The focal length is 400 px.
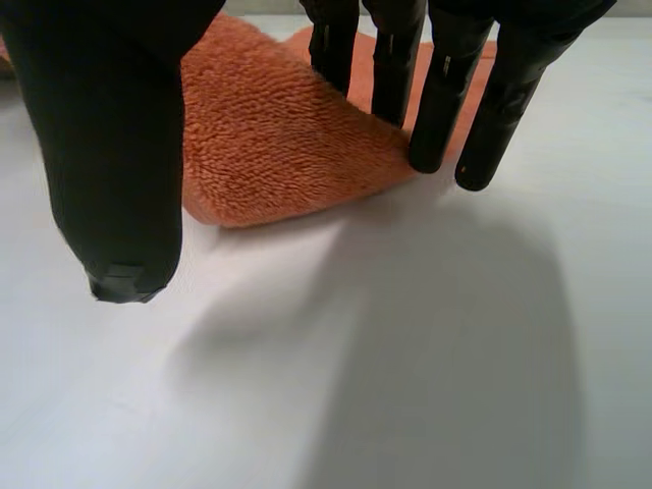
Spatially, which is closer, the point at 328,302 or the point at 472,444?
the point at 472,444

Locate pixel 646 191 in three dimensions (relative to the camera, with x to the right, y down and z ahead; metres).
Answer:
(0.157, -0.024, 0.193)

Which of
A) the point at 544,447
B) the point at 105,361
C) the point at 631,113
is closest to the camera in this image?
the point at 544,447

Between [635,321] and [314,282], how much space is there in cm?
11.1

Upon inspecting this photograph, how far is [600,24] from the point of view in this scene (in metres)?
0.51

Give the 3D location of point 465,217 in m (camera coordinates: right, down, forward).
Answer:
(0.065, -0.011, 0.182)

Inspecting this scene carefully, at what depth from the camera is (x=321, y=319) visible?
0.460 feet

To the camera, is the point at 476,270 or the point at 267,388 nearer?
the point at 267,388

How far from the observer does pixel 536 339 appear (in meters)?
0.13

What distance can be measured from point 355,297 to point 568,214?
11.1 cm

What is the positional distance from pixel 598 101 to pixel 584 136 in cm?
6.9

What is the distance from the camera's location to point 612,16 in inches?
21.94

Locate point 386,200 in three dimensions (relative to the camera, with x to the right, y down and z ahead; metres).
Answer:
(0.031, -0.020, 0.195)

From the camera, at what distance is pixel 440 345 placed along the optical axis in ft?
0.42

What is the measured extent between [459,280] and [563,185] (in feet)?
0.31

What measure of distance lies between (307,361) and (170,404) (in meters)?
0.04

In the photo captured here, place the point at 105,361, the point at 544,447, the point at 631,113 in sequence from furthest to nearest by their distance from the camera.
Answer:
the point at 631,113, the point at 105,361, the point at 544,447

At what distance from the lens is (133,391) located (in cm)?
12.7

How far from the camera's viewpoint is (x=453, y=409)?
117 millimetres

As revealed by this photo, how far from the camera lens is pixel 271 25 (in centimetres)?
62.2

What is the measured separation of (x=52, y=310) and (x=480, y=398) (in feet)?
0.50

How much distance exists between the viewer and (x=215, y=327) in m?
0.14

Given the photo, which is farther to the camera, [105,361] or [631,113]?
[631,113]
